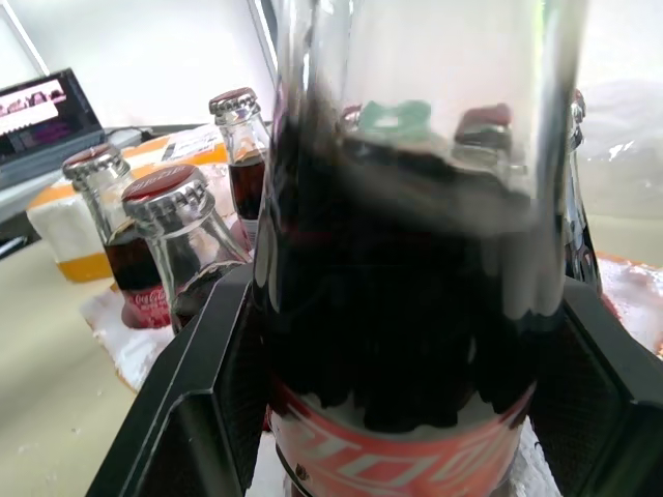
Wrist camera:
ok so pixel (243, 90) and pixel (80, 270), which one is further away from the camera in this shot Pixel (80, 270)
ok so pixel (586, 360) and pixel (172, 236), which one is further away from the camera in this shot Pixel (172, 236)
ok so pixel (247, 161) and pixel (247, 344), which one is further away from the camera in this shot Pixel (247, 161)
What is the true 3D distance from pixel (172, 236) to pixel (217, 371)? Measure in inches. 3.7in
